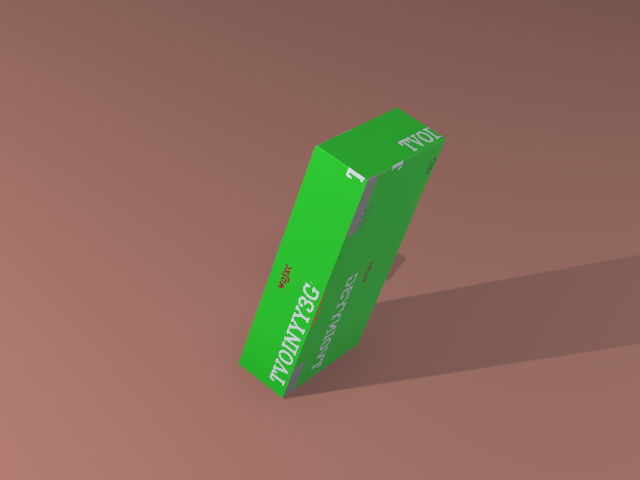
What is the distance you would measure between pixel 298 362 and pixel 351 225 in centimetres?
11.4

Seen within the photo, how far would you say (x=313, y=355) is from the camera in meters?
0.788

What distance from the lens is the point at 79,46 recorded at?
3.490ft

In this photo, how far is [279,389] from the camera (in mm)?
786

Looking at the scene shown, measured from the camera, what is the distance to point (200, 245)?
891mm

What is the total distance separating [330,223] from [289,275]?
0.174 ft

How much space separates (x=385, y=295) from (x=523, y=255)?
0.161m

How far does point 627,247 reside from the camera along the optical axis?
3.514ft

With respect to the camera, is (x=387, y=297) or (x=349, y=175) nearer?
(x=349, y=175)

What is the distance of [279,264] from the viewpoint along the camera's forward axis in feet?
2.454

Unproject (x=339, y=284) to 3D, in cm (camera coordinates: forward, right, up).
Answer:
(74.9, 1.2, -2.8)

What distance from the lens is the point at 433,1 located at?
1.374 m

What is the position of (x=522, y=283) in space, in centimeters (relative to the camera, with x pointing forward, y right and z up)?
(97.7, 16.5, -3.5)

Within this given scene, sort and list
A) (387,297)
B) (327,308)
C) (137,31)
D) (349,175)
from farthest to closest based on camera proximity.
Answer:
(137,31) > (387,297) > (327,308) > (349,175)

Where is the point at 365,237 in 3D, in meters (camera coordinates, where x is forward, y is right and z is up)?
(0.737, 0.028, 0.002)

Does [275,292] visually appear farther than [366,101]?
No

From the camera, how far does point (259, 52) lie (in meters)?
1.154

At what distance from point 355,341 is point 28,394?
23.5 cm

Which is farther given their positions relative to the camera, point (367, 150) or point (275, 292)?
point (275, 292)

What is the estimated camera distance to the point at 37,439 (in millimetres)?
701

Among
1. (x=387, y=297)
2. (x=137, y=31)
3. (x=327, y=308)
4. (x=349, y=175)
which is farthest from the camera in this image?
(x=137, y=31)

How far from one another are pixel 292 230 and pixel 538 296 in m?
0.310

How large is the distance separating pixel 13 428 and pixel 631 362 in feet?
1.584
